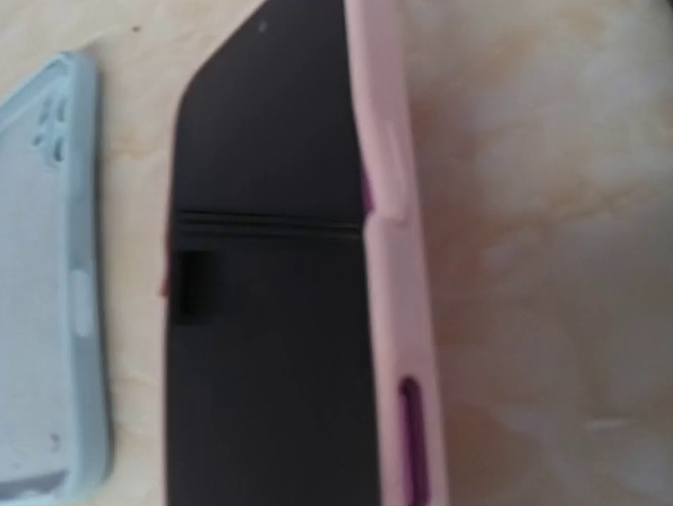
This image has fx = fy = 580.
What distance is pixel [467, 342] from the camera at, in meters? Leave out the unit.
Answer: 0.111
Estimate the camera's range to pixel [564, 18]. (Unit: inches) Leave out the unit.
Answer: 4.7
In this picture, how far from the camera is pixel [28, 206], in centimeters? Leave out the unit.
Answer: 19.2
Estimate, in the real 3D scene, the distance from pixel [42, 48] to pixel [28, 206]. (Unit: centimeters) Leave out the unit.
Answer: 7.9
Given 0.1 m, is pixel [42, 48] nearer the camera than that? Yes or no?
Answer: No.
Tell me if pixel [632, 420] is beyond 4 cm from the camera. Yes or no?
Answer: Yes.
